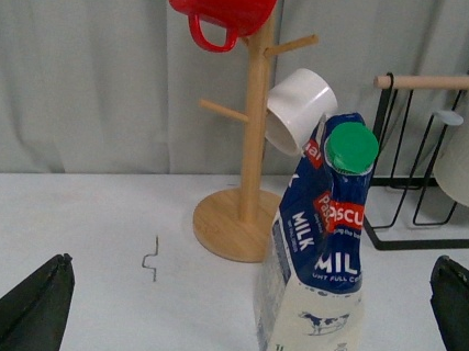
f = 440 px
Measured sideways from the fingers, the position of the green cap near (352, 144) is 79 millimeters to the right.
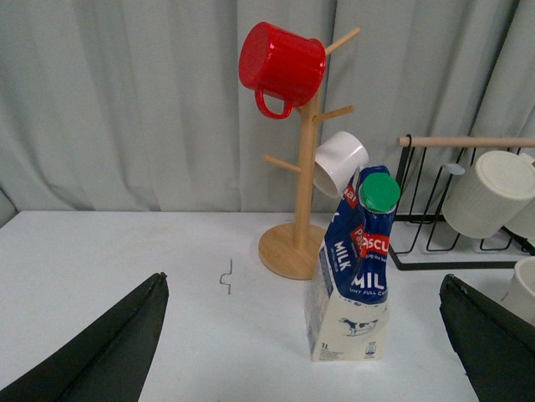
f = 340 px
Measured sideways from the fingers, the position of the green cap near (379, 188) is 78 millimeters to the right.
